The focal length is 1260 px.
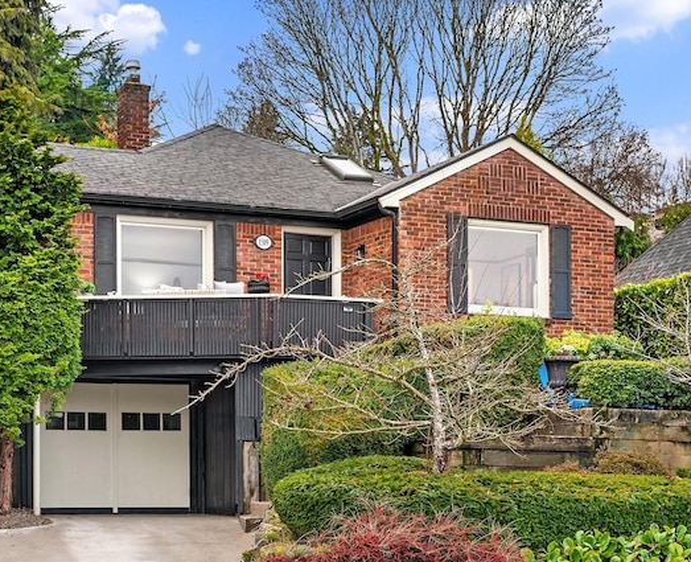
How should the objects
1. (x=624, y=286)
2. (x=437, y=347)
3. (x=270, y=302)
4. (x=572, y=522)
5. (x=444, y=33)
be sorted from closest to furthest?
(x=572, y=522), (x=437, y=347), (x=270, y=302), (x=624, y=286), (x=444, y=33)

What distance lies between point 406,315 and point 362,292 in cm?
723

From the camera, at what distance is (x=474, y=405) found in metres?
13.1

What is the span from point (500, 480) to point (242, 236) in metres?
9.17

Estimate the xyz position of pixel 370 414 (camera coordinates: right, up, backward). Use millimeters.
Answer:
(246, -1310, -12389)

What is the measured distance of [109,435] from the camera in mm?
20611

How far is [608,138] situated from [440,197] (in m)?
17.2

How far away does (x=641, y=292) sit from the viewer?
20074mm

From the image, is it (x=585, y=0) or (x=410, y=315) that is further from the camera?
(x=585, y=0)

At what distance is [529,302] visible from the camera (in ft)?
66.4

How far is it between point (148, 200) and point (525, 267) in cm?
609

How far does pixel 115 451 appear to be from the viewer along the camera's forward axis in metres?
20.6

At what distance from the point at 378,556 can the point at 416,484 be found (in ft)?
4.44

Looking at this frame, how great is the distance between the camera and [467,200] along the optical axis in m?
19.9

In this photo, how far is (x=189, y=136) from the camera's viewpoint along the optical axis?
23045mm

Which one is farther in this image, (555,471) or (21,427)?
(21,427)

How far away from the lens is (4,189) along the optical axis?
1636 centimetres

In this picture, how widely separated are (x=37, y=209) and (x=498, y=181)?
740 centimetres

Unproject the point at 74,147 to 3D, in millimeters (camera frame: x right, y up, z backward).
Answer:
(-4631, 2282, -21600)

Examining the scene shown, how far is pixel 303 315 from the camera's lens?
59.7 feet

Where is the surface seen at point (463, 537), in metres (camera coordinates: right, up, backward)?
(1.01, -2.19, -10.79)

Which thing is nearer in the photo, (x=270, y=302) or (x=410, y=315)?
(x=410, y=315)

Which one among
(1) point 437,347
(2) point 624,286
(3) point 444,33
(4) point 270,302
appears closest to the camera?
(1) point 437,347
